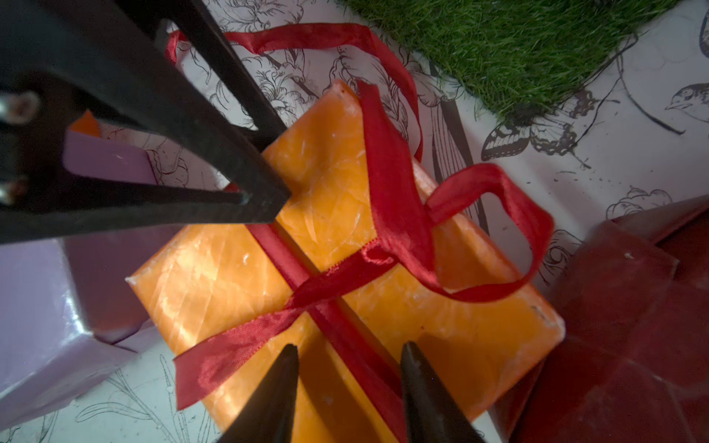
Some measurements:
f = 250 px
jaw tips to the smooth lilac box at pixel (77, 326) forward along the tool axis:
2.0 cm
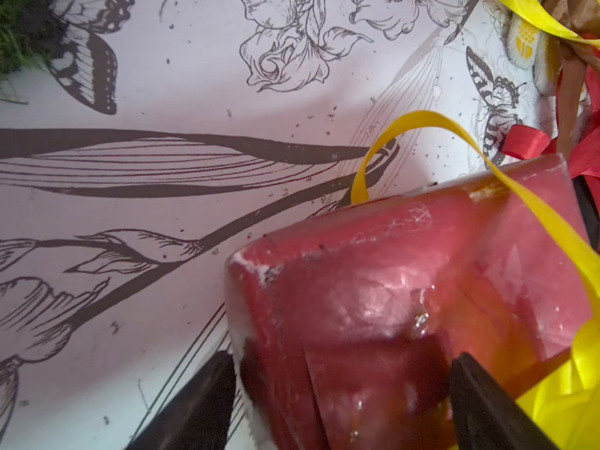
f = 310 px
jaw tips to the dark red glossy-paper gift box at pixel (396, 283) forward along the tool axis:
0.6 cm
